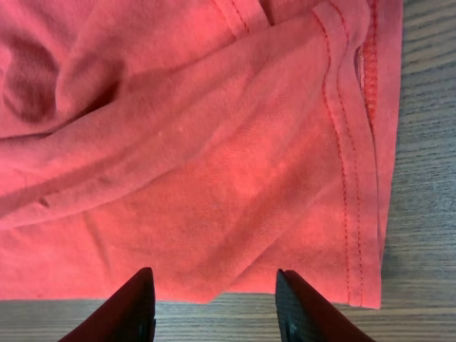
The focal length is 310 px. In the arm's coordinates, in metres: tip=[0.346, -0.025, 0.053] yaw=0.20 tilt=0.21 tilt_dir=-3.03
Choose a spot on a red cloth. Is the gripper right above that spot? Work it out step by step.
Red cloth: at (159, 134)
Spot straight below the gripper: (248, 191)
Gap right in the picture ≈ -0.043 m
Gap up in the picture ≈ 0.027 m
Picture right, in the arm's axes = (cos(yaw), sin(yaw)) = (cos(0.20), sin(0.20)) = (0.980, 0.199)
Picture up, in the arm's axes = (-sin(yaw), cos(yaw)) = (-0.199, 0.980)
Move = gap right * picture right + gap up * picture up = -0.043 * (0.980, 0.199) + 0.027 * (-0.199, 0.980) = (-0.048, 0.018) m
New position = tip + move = (0.346, -0.025) + (-0.048, 0.018) = (0.298, -0.007) m
Length of the move = sqrt((-0.048)^2 + 0.018^2) = 0.051 m
Lined up (within 0.02 m)? 0.051 >= 0.02, so no
